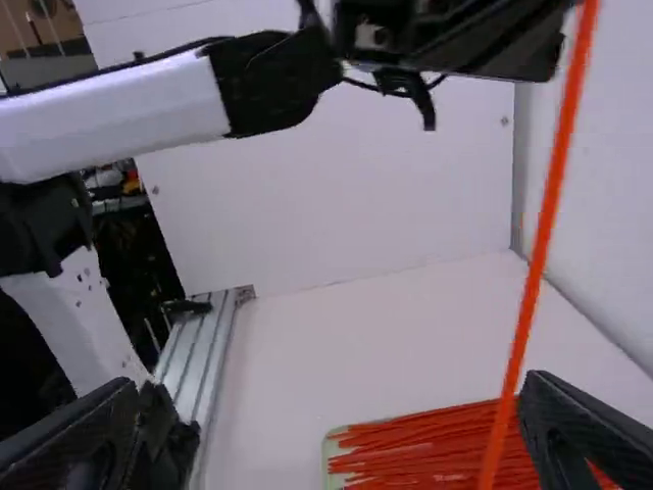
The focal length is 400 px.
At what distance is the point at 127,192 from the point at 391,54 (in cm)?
171.7

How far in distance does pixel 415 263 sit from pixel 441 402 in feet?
1.276

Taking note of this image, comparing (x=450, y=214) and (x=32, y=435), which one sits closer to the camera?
(x=32, y=435)

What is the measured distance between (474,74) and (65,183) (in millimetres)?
347

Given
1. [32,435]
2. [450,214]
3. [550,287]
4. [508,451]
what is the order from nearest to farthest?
[32,435]
[508,451]
[550,287]
[450,214]

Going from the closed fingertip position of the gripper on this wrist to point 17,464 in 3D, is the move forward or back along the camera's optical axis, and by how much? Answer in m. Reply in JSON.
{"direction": "back", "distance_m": 0.035}

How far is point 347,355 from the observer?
0.725 metres

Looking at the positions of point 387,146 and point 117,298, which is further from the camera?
point 117,298

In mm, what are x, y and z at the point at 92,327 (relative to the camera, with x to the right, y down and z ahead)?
(-217, 71, 365)

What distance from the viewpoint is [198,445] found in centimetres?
57.3

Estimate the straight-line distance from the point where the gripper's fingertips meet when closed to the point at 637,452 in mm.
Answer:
58

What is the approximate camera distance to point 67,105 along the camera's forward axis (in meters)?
0.262

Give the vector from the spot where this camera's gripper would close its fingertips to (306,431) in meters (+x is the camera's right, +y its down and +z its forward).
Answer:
(-0.033, 0.237, 0.502)

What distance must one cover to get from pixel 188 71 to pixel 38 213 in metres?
0.181

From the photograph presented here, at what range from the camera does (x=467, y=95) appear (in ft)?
2.566

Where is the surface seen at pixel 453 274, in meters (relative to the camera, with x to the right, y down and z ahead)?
(0.282, 0.055, 0.898)

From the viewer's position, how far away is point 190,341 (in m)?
0.781

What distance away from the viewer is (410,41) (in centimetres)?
15.3

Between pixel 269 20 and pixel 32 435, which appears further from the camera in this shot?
pixel 269 20

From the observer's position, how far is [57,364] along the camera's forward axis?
0.379m

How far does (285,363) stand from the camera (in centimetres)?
73.3

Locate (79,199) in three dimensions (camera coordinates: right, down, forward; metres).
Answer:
(-0.227, -0.046, 0.362)

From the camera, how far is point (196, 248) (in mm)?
883

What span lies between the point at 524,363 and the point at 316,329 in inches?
14.89

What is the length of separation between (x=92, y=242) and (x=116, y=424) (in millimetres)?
346

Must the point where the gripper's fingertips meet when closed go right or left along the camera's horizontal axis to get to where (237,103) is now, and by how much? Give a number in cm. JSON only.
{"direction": "left", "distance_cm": 5.7}

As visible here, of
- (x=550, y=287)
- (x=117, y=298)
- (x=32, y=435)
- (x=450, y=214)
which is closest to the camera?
(x=32, y=435)
